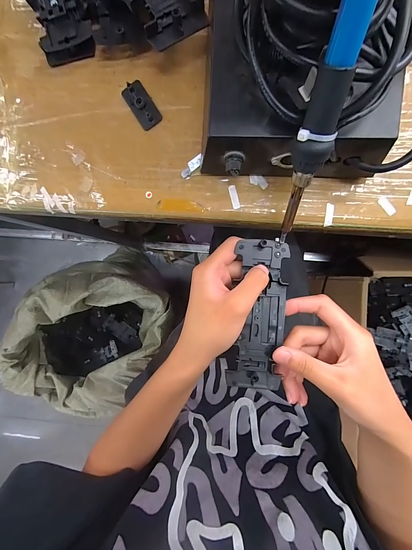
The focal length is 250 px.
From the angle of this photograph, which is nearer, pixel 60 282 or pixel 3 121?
pixel 3 121

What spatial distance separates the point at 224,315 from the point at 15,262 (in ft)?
4.023

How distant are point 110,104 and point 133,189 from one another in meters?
0.080

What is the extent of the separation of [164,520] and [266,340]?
174 mm

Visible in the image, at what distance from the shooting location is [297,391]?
8.79 inches

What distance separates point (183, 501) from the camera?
0.238 m

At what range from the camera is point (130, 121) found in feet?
0.746

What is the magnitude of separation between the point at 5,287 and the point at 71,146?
43.77 inches

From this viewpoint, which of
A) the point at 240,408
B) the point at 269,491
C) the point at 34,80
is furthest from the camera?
the point at 240,408

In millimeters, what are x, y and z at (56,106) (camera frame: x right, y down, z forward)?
(-138, -155, 234)

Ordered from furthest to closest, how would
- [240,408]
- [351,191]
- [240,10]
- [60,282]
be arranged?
[60,282] > [240,408] > [351,191] > [240,10]

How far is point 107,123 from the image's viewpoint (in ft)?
0.759

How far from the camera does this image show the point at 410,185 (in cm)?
20.6

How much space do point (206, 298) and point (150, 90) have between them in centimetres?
18.8

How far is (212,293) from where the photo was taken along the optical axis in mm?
206

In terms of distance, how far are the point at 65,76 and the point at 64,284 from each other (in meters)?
0.423

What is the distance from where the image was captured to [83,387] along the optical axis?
544mm

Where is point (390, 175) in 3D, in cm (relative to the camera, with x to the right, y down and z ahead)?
(15.1, -8.1, 20.8)

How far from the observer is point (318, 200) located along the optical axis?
0.215 metres

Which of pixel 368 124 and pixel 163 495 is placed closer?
pixel 368 124

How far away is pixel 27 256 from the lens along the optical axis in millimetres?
1080

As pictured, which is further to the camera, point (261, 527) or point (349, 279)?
point (349, 279)

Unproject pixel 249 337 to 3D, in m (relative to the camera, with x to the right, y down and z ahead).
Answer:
(0.038, 0.055, 0.221)
